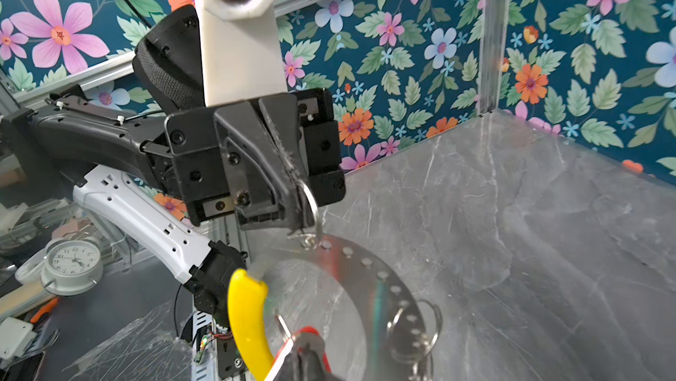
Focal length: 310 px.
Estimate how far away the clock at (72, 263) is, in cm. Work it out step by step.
Real size ≈ 11.8 cm
Opposite edges: (72, 240), (72, 295)
Size in the image = 295 − 240 = 55 px
Depth = focal length × real size ÷ size in the image = 310 × 11.8 ÷ 55 = 66.5 cm
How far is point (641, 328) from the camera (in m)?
0.386
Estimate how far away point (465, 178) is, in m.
0.666
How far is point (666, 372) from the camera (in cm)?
34.9
